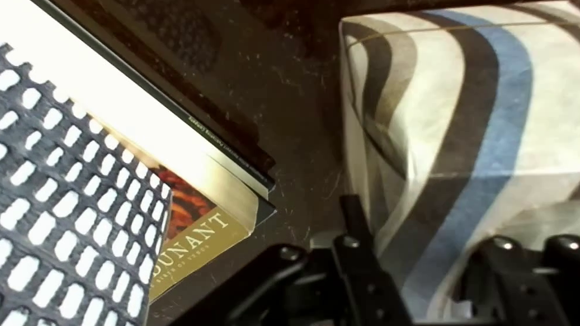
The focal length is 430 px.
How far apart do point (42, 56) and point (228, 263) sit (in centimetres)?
19.5

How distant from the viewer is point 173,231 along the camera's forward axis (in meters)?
0.23

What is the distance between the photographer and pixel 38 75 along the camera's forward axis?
0.573 ft

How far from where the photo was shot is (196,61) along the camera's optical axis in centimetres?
23.6

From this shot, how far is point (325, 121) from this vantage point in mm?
262

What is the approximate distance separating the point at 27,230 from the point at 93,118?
0.223ft

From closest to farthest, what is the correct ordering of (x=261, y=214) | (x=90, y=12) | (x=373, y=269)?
(x=373, y=269), (x=90, y=12), (x=261, y=214)

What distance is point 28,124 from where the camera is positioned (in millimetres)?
158

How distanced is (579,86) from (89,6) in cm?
21.4

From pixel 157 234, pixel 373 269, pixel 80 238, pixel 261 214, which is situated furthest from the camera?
pixel 261 214

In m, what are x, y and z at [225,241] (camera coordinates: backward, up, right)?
(-0.236, -0.043, -0.035)

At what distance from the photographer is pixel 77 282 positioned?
0.14 metres

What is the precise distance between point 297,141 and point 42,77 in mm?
141

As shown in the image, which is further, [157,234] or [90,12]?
[90,12]

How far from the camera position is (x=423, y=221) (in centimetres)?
12.4

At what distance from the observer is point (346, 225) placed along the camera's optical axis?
0.14 metres

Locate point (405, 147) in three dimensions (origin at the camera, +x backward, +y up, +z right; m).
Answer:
(-0.124, 0.004, 0.033)

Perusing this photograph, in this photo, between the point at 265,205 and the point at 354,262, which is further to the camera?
the point at 265,205

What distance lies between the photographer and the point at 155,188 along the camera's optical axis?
8.17 inches

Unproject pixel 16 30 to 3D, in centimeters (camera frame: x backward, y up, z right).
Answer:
(-18.0, 5.4, -11.0)

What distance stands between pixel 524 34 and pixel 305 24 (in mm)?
107

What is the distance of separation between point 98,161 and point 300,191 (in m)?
0.14

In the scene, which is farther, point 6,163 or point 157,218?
point 157,218
